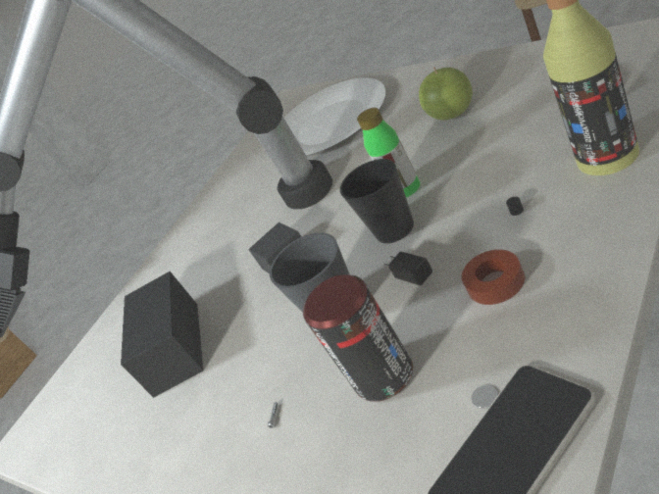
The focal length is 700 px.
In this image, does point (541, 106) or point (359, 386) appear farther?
point (541, 106)

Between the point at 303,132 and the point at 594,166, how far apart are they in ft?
1.794

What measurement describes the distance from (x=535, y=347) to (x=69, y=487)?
0.554m

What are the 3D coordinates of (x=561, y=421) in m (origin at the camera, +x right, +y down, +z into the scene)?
(0.191, 0.144, 0.579)

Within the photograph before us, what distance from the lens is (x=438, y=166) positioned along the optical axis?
944mm

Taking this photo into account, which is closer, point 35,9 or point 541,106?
point 35,9

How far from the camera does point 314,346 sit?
2.606 ft

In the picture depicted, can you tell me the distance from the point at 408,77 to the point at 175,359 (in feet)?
2.063

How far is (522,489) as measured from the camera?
0.551m

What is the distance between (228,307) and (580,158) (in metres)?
0.475

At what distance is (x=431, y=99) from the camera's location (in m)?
0.979

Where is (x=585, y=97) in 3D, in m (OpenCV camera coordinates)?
(0.264, -0.154, 0.723)

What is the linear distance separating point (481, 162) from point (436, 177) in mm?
61

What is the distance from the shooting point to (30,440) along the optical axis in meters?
0.910

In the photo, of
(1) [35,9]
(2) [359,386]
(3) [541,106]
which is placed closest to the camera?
(2) [359,386]

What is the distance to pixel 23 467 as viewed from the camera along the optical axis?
0.876m

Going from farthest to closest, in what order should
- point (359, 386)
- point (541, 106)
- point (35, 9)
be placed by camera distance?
point (541, 106), point (35, 9), point (359, 386)

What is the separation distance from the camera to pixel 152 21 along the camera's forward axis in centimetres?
84.7

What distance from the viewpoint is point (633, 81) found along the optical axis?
884mm

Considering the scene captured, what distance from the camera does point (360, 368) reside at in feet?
2.152

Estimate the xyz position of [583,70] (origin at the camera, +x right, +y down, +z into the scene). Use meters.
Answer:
(0.255, -0.177, 0.703)

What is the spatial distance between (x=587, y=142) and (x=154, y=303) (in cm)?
55.0
